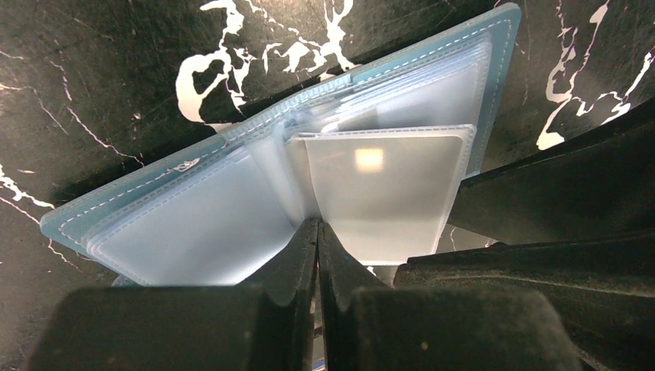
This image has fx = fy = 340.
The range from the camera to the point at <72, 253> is 11.4cm.
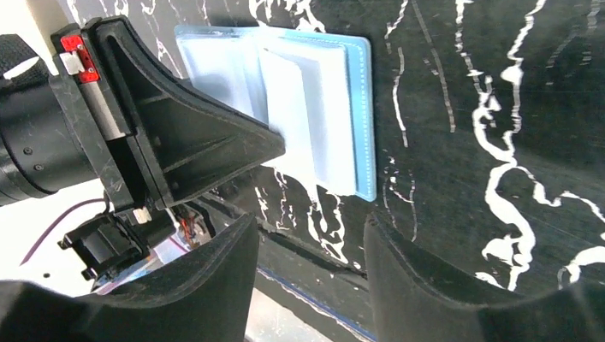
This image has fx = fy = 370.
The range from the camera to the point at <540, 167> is 15.8cm.
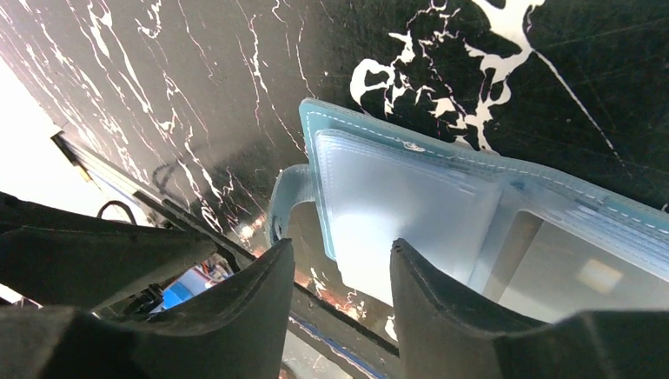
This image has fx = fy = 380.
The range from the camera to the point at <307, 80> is 14.8cm.
